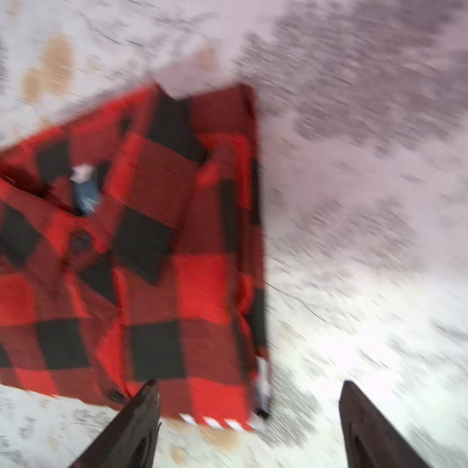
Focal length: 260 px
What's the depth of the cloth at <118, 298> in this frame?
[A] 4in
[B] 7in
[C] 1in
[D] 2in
[B] 7in
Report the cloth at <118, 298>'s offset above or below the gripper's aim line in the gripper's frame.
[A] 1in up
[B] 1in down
[B] 1in down
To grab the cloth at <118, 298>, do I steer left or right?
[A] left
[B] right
[A] left
